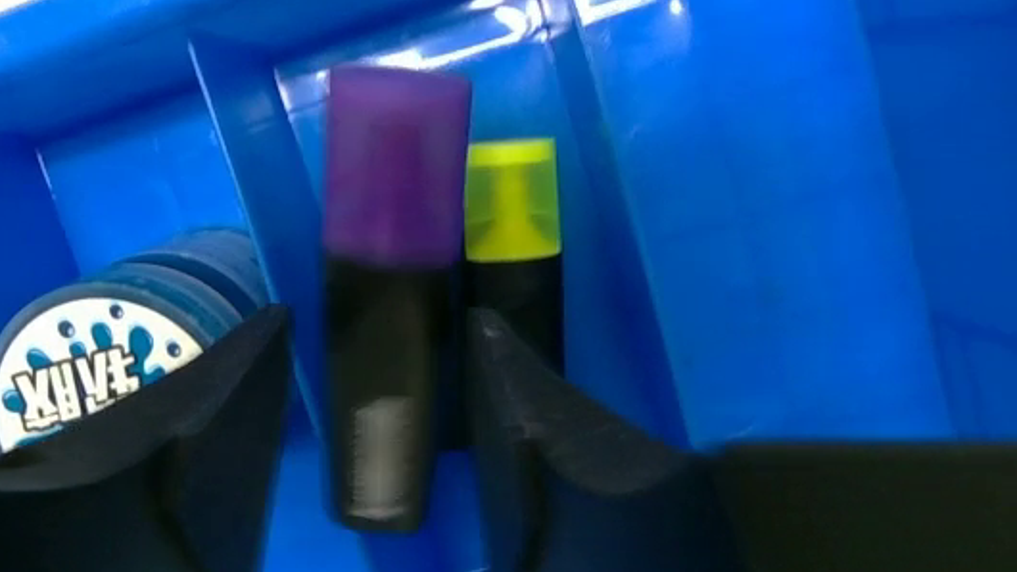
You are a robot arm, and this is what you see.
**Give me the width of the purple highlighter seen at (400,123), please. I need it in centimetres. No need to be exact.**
2 centimetres.

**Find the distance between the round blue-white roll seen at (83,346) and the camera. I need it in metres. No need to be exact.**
0.17 metres.

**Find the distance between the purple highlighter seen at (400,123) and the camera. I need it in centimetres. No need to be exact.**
13 centimetres.

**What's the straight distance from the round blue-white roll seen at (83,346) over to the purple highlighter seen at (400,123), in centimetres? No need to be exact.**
9 centimetres.

